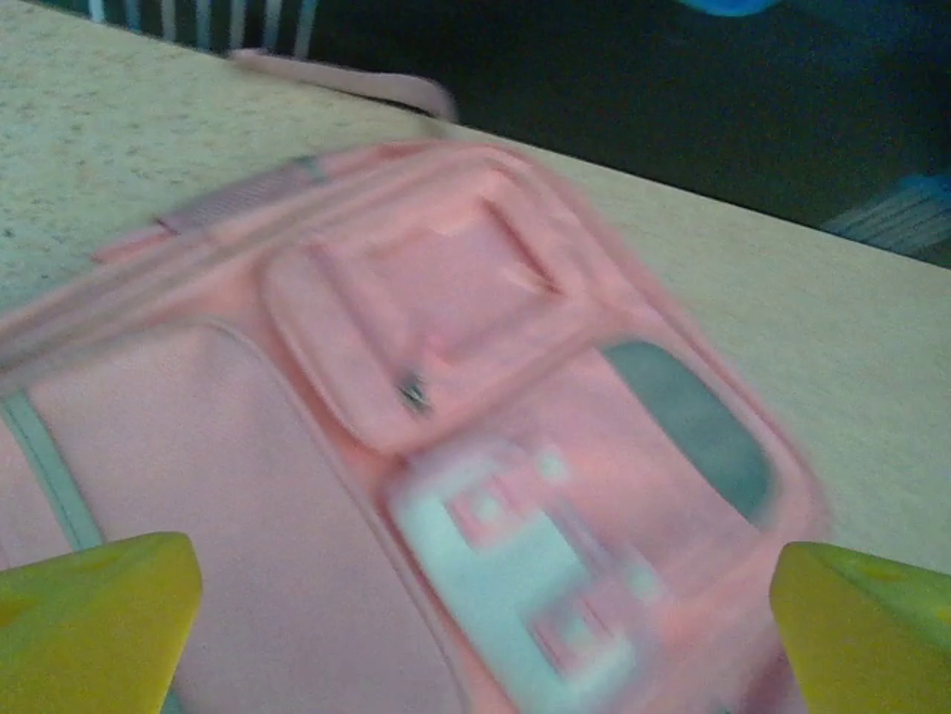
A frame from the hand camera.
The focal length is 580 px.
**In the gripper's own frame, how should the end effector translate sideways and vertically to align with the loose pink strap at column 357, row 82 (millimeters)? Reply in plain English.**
The in-plane displacement from the gripper axis to the loose pink strap at column 357, row 82 amounts to 84 millimeters to the left and 61 millimeters up.

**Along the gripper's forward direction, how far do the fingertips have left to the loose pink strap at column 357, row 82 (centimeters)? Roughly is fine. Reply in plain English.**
To be level with the loose pink strap at column 357, row 82, the gripper must still advance 34 centimeters.

